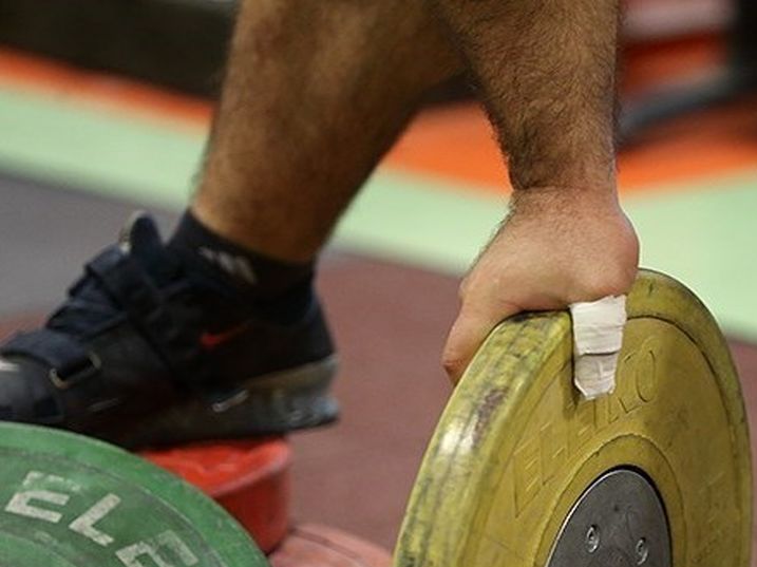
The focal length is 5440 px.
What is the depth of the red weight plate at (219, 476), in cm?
352.8
